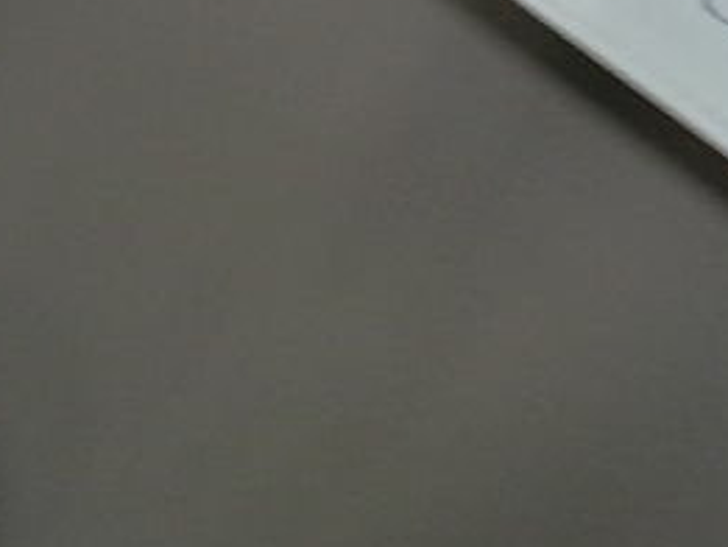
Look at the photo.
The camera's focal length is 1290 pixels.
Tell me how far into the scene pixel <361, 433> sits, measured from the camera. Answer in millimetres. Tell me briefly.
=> Roughly 364 mm from the viewpoint.
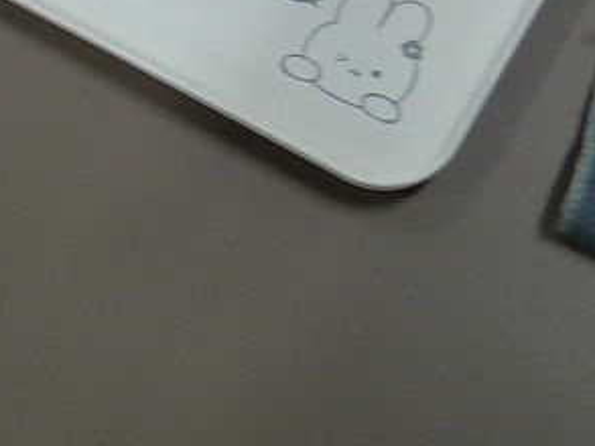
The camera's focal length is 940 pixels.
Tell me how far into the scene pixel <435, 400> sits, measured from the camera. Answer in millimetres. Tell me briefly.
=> Roughly 389 mm from the viewpoint.
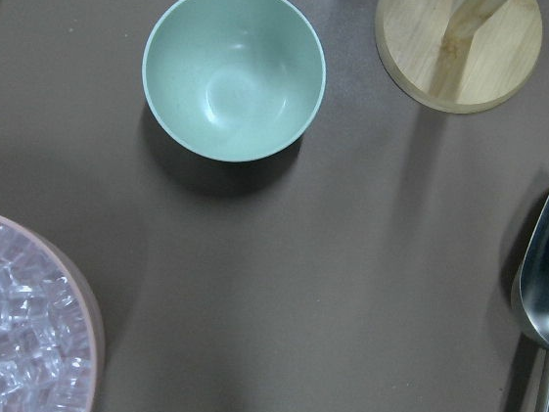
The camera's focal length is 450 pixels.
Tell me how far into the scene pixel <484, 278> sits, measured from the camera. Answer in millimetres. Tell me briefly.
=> Roughly 383 mm from the viewpoint.
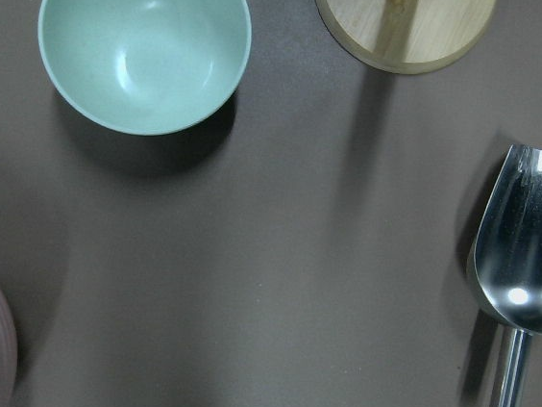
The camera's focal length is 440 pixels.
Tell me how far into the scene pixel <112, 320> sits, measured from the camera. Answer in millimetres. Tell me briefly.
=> Roughly 334 mm from the viewpoint.
